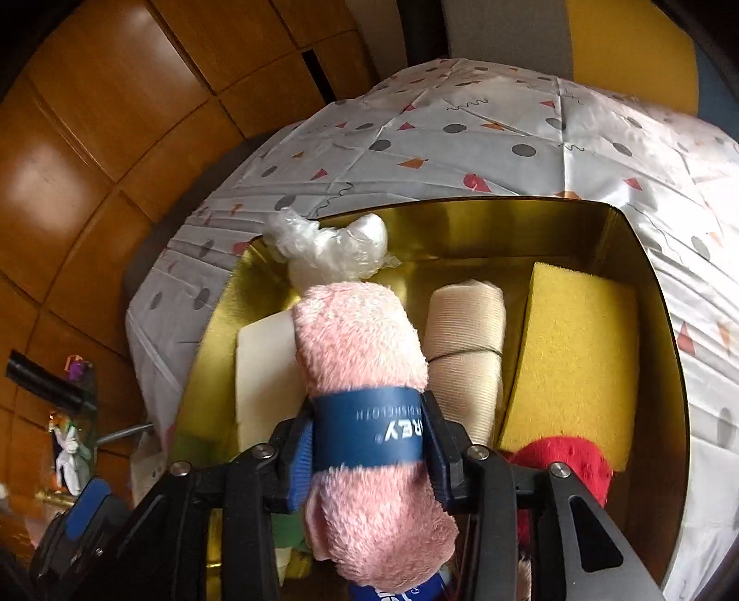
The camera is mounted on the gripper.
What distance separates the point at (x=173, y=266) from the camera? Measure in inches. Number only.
14.2
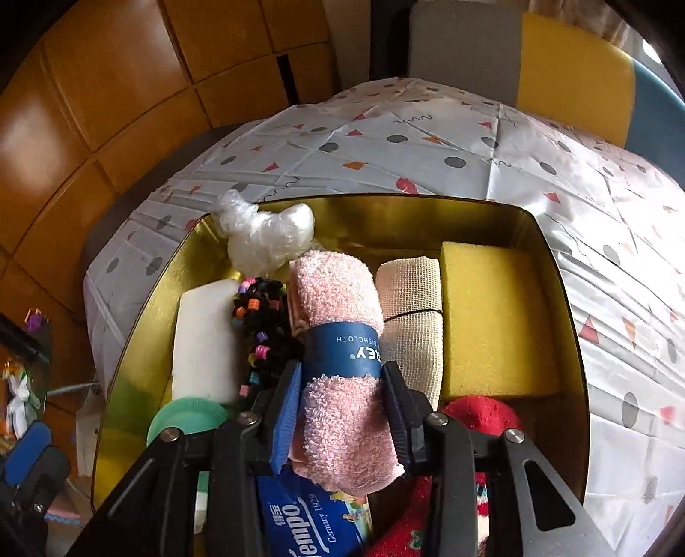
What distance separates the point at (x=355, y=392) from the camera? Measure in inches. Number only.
3.9
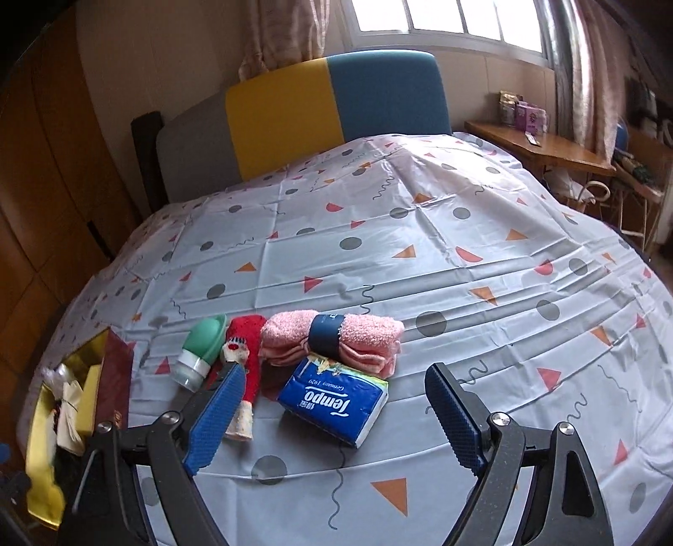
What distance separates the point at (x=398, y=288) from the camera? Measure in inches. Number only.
10.9
